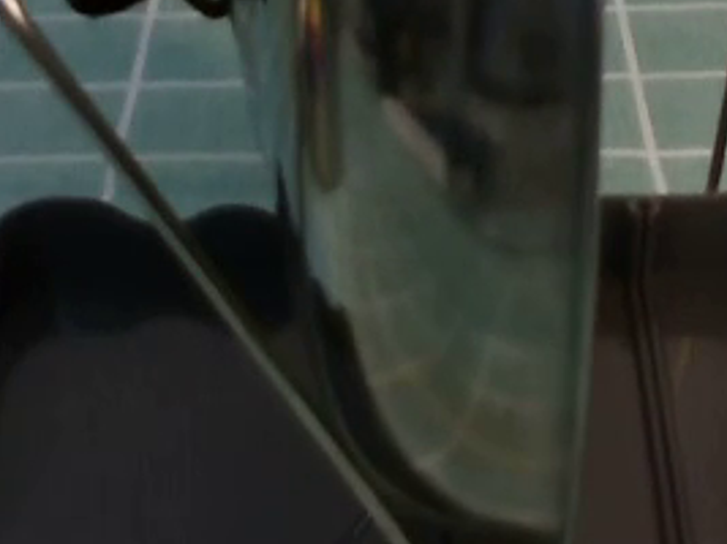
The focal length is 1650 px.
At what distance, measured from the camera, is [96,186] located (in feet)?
1.791

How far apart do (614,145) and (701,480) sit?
6.14 inches

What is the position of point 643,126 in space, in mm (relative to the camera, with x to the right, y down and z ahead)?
(94, -49, 552)

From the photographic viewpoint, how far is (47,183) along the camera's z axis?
54.6 centimetres

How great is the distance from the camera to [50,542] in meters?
0.420

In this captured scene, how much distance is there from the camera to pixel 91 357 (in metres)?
0.476

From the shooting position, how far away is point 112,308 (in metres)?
0.498

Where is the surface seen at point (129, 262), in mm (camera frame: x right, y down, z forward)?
(-71, -3, 501)

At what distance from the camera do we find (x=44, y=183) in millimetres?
546

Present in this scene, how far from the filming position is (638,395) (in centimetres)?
45.3

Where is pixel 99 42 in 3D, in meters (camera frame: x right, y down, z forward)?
(-0.097, -0.084, 0.613)

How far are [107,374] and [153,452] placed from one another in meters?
0.036

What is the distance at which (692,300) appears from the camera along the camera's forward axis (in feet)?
1.550

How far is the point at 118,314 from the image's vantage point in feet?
1.625
